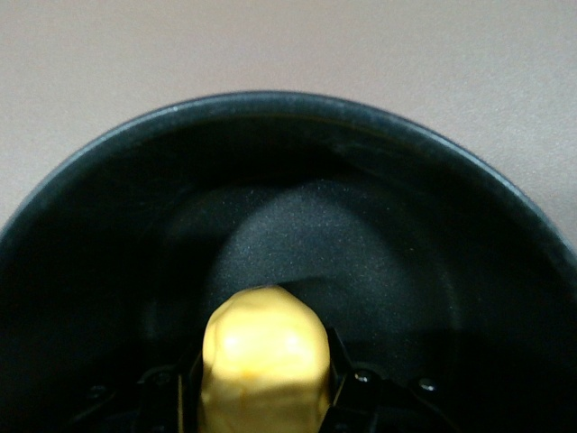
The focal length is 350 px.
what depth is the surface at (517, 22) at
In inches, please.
Roughly 6.0 inches.

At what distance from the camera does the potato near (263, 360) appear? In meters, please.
About 0.122 meters.

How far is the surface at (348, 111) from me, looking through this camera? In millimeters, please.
It's 74 millimeters away.

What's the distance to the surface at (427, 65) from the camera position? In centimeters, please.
Its depth is about 15.7 centimeters.

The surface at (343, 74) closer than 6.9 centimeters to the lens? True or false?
false

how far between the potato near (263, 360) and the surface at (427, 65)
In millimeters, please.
Just about 143 millimeters.

